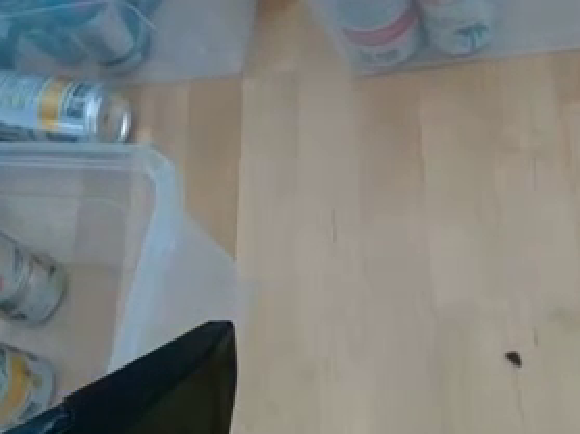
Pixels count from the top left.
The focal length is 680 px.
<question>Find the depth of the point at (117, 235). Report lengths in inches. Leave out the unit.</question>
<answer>21.2</answer>
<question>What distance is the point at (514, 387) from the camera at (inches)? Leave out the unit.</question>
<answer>15.5</answer>
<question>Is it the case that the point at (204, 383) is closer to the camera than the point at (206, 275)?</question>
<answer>Yes.</answer>
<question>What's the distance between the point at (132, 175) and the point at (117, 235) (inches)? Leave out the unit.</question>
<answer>7.0</answer>
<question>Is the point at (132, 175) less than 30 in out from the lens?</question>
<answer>Yes.</answer>
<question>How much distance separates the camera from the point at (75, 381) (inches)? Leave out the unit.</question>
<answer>19.7</answer>
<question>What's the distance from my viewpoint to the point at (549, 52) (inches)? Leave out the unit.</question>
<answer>18.8</answer>
